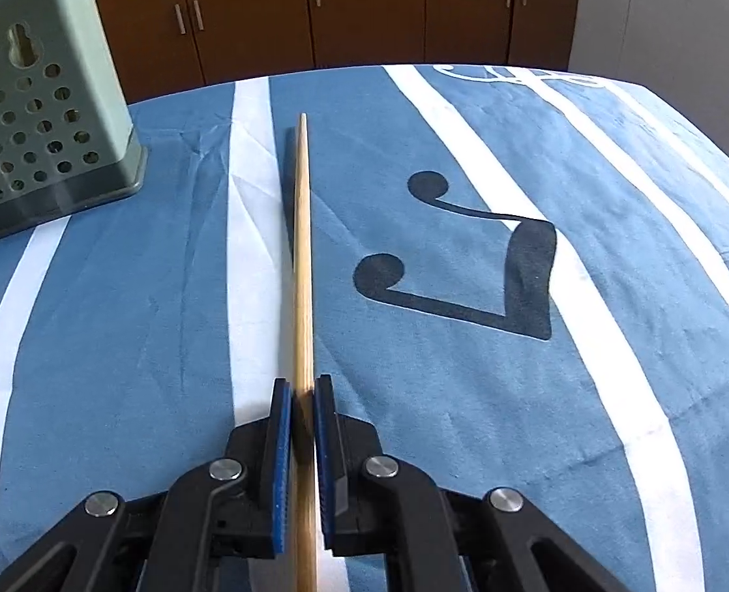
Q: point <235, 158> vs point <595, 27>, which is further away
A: point <595, 27>
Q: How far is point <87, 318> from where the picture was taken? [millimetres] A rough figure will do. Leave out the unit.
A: 146
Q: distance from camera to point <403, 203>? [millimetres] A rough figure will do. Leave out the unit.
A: 196
